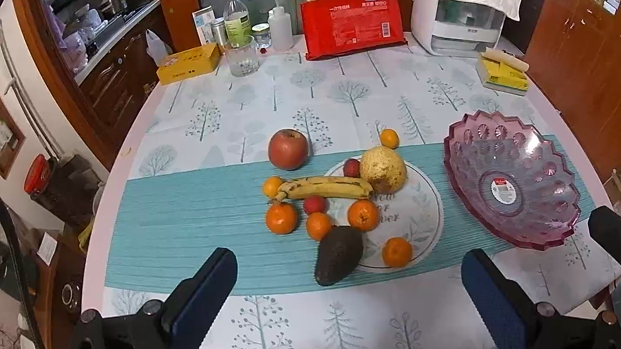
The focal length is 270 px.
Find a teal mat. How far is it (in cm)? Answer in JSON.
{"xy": [183, 224], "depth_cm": 37.5}
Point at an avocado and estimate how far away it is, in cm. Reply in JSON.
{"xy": [338, 260], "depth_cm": 30.3}
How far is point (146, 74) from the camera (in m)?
1.376
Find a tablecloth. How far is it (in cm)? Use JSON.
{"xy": [304, 333], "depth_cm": 29.3}
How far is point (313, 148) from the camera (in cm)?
47.0
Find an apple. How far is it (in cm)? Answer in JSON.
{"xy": [288, 149], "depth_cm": 40.3}
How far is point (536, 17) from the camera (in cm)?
195.3
